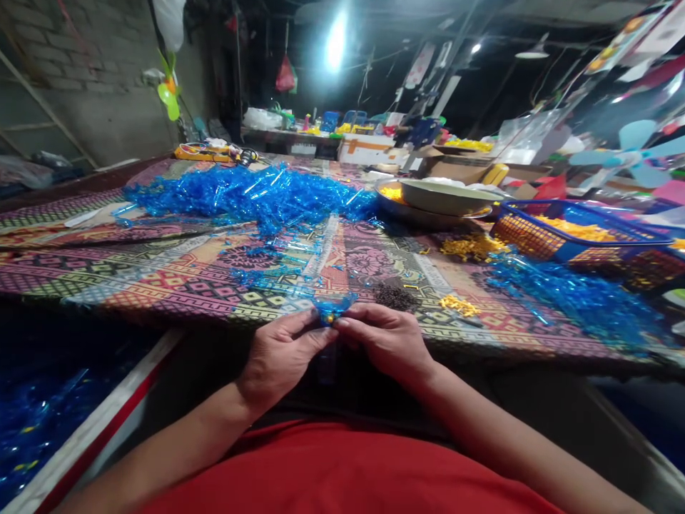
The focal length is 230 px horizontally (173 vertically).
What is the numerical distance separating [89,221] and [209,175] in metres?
0.348

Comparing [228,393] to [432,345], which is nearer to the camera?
[228,393]

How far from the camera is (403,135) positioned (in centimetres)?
113.4

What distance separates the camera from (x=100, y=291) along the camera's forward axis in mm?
289

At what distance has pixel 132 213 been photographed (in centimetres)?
48.6

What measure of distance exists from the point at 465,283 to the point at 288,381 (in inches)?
18.37

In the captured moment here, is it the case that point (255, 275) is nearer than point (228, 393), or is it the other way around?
point (228, 393)

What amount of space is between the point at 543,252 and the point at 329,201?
560 mm

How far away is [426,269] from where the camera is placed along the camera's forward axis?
56.0 cm

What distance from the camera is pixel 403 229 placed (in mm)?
721

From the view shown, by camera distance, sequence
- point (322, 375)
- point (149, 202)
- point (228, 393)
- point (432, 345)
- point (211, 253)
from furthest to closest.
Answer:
point (149, 202) → point (211, 253) → point (432, 345) → point (322, 375) → point (228, 393)

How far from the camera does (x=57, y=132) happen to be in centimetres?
129.9

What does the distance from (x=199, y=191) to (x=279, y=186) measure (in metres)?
0.237

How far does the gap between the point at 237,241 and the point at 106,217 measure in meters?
0.340

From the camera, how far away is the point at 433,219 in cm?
75.2

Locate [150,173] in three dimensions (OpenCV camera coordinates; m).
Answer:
(-0.729, -0.428, 0.730)

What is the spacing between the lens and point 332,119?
2.638 metres

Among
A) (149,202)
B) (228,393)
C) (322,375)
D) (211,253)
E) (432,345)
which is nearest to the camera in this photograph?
(228,393)

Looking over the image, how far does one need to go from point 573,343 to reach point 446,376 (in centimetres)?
34.7

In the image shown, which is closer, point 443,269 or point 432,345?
point 432,345

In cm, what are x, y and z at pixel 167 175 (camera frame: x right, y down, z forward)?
(-67.7, -42.2, 75.7)

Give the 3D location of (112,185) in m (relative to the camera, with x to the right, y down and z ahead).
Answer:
(-0.732, -0.307, 0.587)

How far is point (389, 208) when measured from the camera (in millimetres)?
736
